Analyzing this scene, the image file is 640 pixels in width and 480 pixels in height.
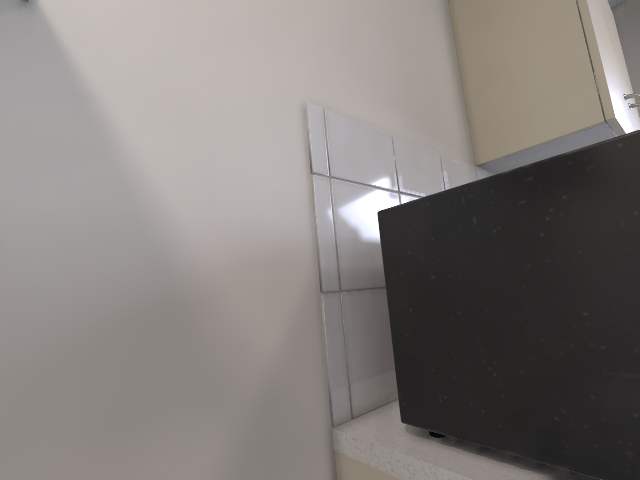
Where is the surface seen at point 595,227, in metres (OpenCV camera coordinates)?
(0.255, -0.012, 0.307)

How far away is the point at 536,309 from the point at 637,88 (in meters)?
2.298

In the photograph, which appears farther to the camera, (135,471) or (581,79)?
(581,79)

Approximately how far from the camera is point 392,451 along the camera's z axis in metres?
0.420

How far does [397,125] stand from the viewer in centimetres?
77.9

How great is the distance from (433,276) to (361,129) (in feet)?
1.225

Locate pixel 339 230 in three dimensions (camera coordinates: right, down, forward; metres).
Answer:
(0.034, -0.017, 0.585)

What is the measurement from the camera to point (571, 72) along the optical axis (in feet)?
2.764

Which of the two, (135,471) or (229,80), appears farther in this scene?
(229,80)

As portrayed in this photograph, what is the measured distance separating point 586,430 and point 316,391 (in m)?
0.322

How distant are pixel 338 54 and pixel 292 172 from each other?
31.3 centimetres

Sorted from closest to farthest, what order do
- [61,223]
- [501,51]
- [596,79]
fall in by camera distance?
[61,223]
[596,79]
[501,51]

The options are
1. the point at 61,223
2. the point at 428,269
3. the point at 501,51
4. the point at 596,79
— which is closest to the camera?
the point at 61,223

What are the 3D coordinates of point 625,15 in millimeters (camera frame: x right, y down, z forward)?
(1717, -1262, 1867)

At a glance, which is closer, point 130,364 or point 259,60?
point 130,364

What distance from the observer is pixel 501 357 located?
364 millimetres

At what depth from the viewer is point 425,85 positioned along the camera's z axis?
90.6 centimetres

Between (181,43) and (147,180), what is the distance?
21.0 cm

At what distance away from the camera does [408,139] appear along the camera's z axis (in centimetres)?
80.0

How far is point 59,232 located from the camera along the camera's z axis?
13.20 inches

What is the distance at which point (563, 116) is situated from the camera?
0.851 m

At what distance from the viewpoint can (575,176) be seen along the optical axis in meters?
0.321
